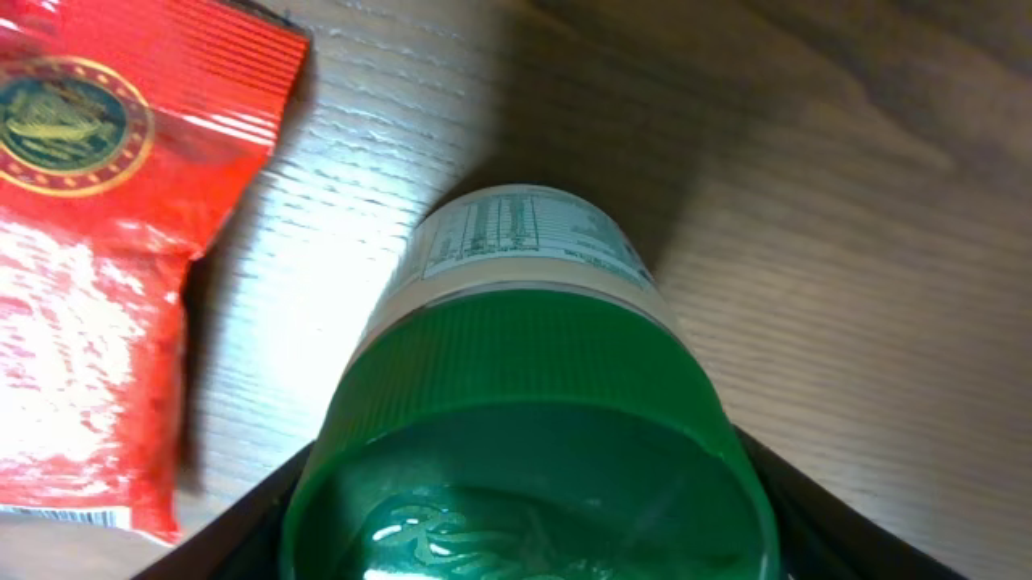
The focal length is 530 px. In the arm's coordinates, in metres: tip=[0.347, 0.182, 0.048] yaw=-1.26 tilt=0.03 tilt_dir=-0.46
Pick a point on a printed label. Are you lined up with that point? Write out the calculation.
Printed label: pixel (516, 242)
Where the gripper would land: (507, 329)
Gap right in the picture ≈ 0.001 m
Gap up in the picture ≈ 0.042 m
Picture right, in the arm's axes = (cos(yaw), sin(yaw)) = (cos(-1.26), sin(-1.26)) = (0.306, -0.952)
Picture up, in the arm's axes = (-sin(yaw), cos(yaw)) = (0.952, 0.306)
Move = gap right * picture right + gap up * picture up = 0.001 * (0.306, -0.952) + 0.042 * (0.952, 0.306) = (0.040, 0.012) m
Target = tip + move = (0.347, 0.182) + (0.040, 0.012) = (0.387, 0.194) m
Length of the move = sqrt(0.040^2 + 0.012^2) = 0.042 m
Lined up (within 0.02 m)? 0.042 >= 0.02, so no
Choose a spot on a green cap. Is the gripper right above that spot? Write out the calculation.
Green cap: pixel (532, 469)
Where the gripper would land: (507, 329)
Gap right in the picture ≈ 0.002 m
Gap up in the picture ≈ 0.029 m (as if seen from straight overhead; perspective puts the point's pixel below the landing spot)
Picture right, in the arm's axes = (cos(yaw), sin(yaw)) = (cos(-1.26), sin(-1.26)) = (0.306, -0.952)
Picture up, in the arm's axes = (-sin(yaw), cos(yaw)) = (0.952, 0.306)
Move = gap right * picture right + gap up * picture up = 0.002 * (0.306, -0.952) + 0.029 * (0.952, 0.306) = (0.028, 0.007) m
Target = tip + move = (0.347, 0.182) + (0.028, 0.007) = (0.375, 0.189) m
Length of the move = sqrt(0.028^2 + 0.007^2) = 0.029 m
Lined up (within 0.02 m)? 0.029 >= 0.02, so no
